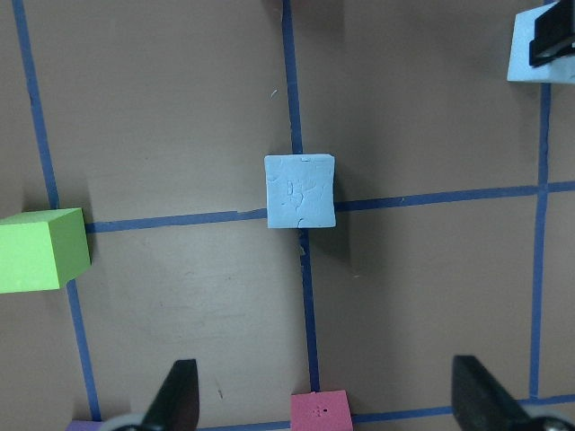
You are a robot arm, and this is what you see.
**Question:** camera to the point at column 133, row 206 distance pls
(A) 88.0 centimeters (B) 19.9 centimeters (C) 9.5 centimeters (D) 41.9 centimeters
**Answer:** D

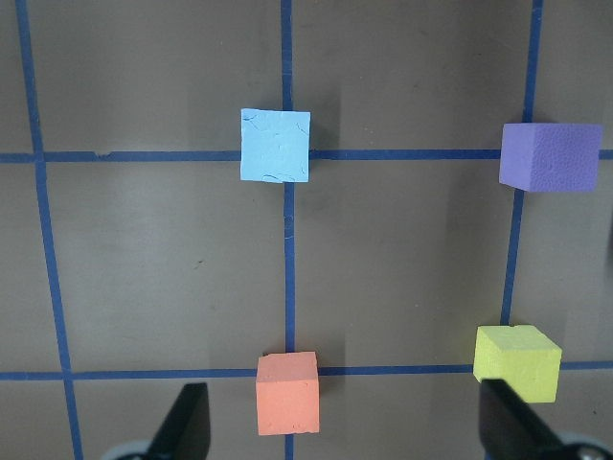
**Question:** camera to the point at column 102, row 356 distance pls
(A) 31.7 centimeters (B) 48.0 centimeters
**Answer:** B

